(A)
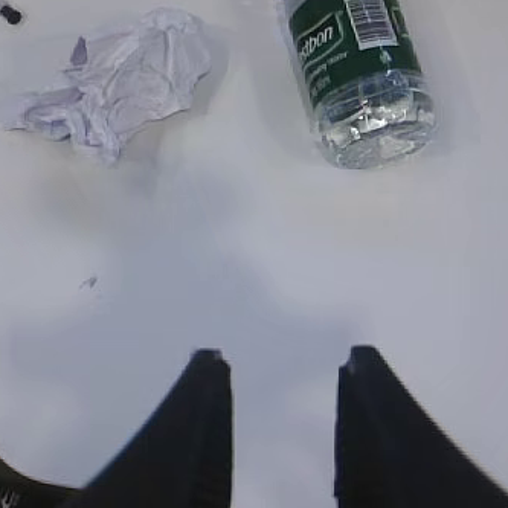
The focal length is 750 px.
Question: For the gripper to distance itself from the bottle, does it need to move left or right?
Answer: Left

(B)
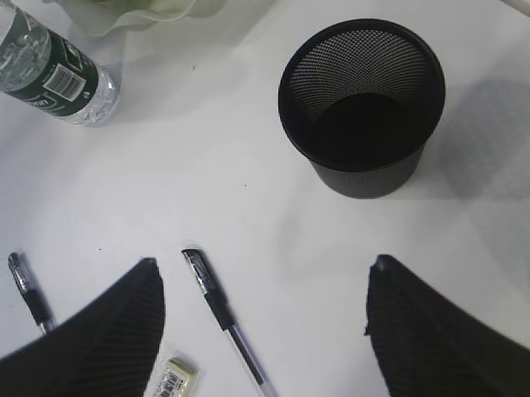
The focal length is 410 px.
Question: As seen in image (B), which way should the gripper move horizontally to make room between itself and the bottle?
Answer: Right

